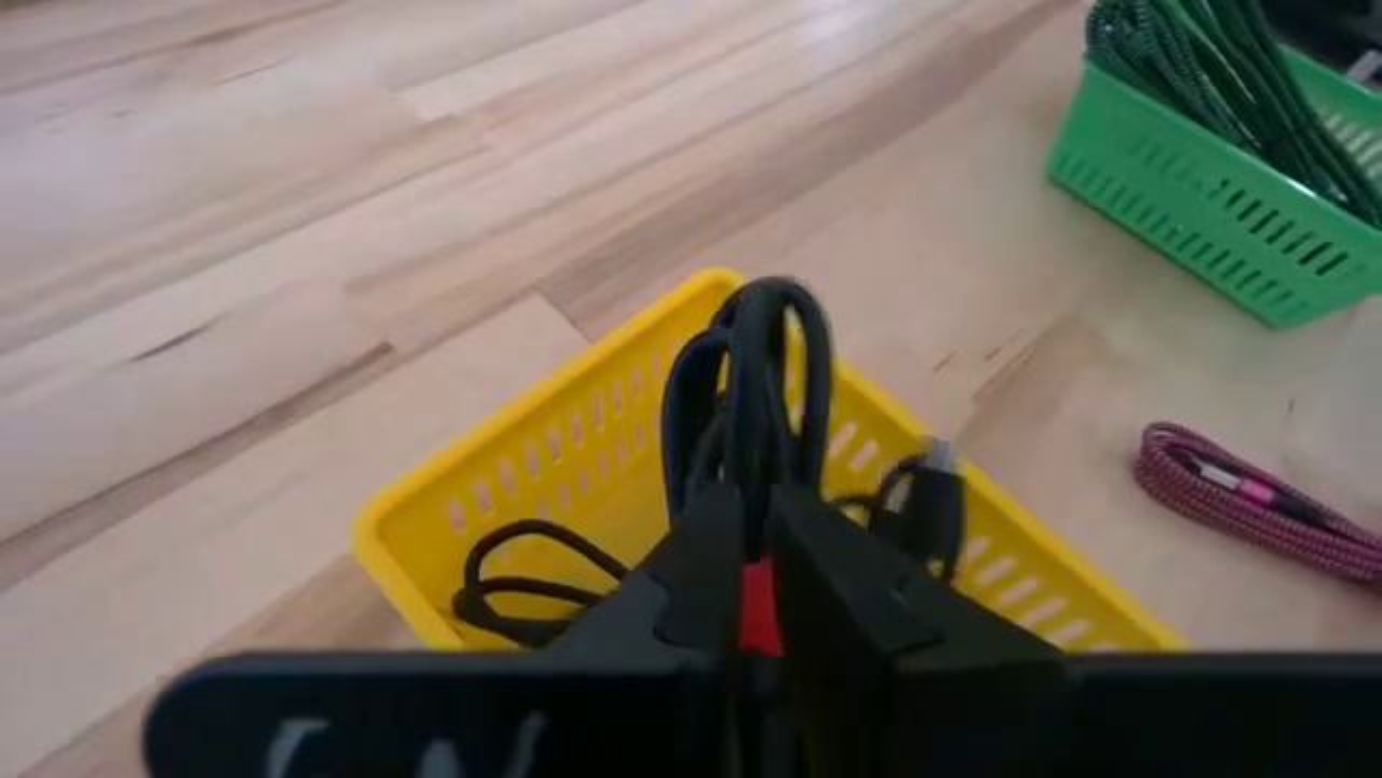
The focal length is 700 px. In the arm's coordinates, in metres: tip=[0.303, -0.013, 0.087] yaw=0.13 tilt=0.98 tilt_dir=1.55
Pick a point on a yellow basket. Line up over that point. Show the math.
Yellow basket: at (558, 463)
Going straight down, the gripper lands at: (655, 669)
Offset right in the picture ≈ -0.032 m
Offset up in the picture ≈ 0.038 m
Picture right, in the arm's axes = (cos(yaw), sin(yaw)) = (cos(0.13), sin(0.13)) = (0.992, 0.130)
Picture up, in the arm's axes = (-sin(yaw), cos(yaw)) = (-0.130, 0.992)
Move = offset right * picture right + offset up * picture up = -0.032 * (0.992, 0.130) + 0.038 * (-0.130, 0.992) = (-0.037, 0.034) m
Target = tip + move = (0.303, -0.013) + (-0.037, 0.034) = (0.266, 0.021) m
Distance to move = sqrt((-0.037)^2 + 0.034^2) = 0.050 m
Lined up to begin with (within 0.02 m)? 0.050 >= 0.02, so no
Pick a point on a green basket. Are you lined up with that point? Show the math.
Green basket: at (1268, 240)
Going straight down, the gripper lands at: (655, 669)
Offset right in the picture ≈ 0.235 m
Offset up in the picture ≈ 0.166 m
Picture right, in the arm's axes = (cos(yaw), sin(yaw)) = (cos(0.13), sin(0.13)) = (0.992, 0.130)
Picture up, in the arm's axes = (-sin(yaw), cos(yaw)) = (-0.130, 0.992)
Move = offset right * picture right + offset up * picture up = 0.235 * (0.992, 0.130) + 0.166 * (-0.130, 0.992) = (0.212, 0.195) m
Target = tip + move = (0.303, -0.013) + (0.212, 0.195) = (0.515, 0.182) m
Distance to move = sqrt(0.212^2 + 0.195^2) = 0.288 m
Lined up (within 0.02 m)? 0.288 >= 0.02, so no
